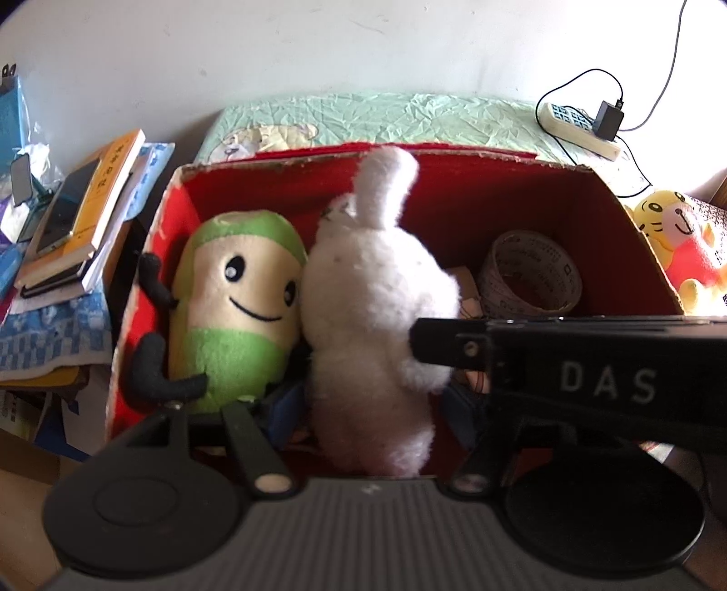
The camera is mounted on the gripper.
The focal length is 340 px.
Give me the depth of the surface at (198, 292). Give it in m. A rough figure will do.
Relative to the camera, the surface at (198, 292) sits at a depth of 0.14 meters.
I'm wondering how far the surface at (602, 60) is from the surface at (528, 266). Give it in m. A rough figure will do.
The estimated distance from the surface at (602, 60) to the surface at (528, 266) is 0.60 meters.
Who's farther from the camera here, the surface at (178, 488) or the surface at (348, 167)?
In this photo, of the surface at (178, 488) and the surface at (348, 167), the more distant one is the surface at (348, 167).
